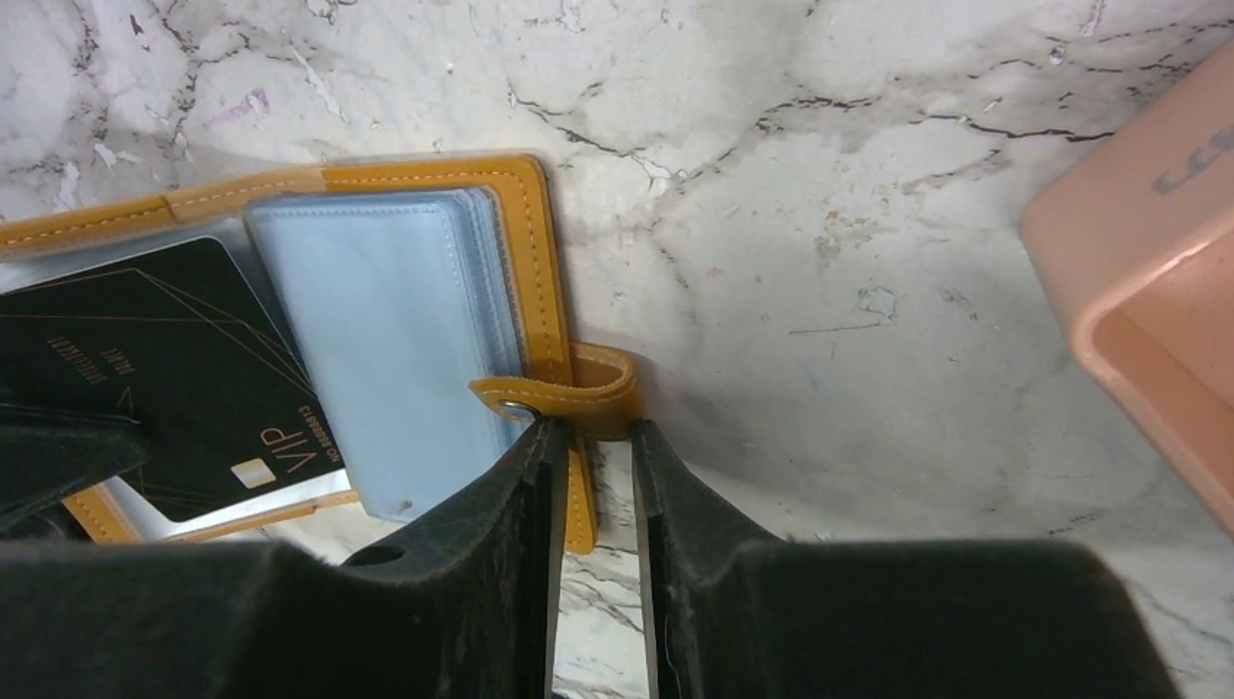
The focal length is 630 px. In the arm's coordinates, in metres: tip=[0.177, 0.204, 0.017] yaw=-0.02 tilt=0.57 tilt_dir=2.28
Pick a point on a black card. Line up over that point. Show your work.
Black card: pixel (138, 338)
Spot straight below the gripper: (598, 433)
Gap right in the image ~ -0.100 m
Gap up in the image ~ 0.023 m
Image right, in the arm's axes = (cos(yaw), sin(yaw)) = (cos(-0.02), sin(-0.02)) = (1.000, -0.020)
Image up, in the arm's axes = (-sin(yaw), cos(yaw)) = (0.020, 1.000)
Move = gap right * image right + gap up * image up = -0.100 * (1.000, -0.020) + 0.023 * (0.020, 1.000) = (-0.100, 0.025) m
Goal = tip + move = (0.177, 0.204) + (-0.100, 0.025) = (0.077, 0.229) m
Length of the move = sqrt((-0.100)**2 + 0.025**2) = 0.103 m
Lined up already (within 0.02 m)? 0.103 >= 0.02, so no
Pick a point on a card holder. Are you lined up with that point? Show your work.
Card holder: pixel (576, 385)
Spot straight below the gripper: (598, 433)
Gap right in the image ~ -0.006 m
Gap up in the image ~ 0.011 m
Image right, in the arm's axes = (cos(yaw), sin(yaw)) = (cos(-0.02), sin(-0.02)) = (1.000, -0.020)
Image up, in the arm's axes = (-sin(yaw), cos(yaw)) = (0.020, 1.000)
Move = gap right * image right + gap up * image up = -0.006 * (1.000, -0.020) + 0.011 * (0.020, 1.000) = (-0.006, 0.011) m
Goal = tip + move = (0.177, 0.204) + (-0.006, 0.011) = (0.171, 0.215) m
Length of the move = sqrt((-0.006)**2 + 0.011**2) = 0.013 m
Lined up (within 0.02 m)? 0.013 < 0.02, so yes
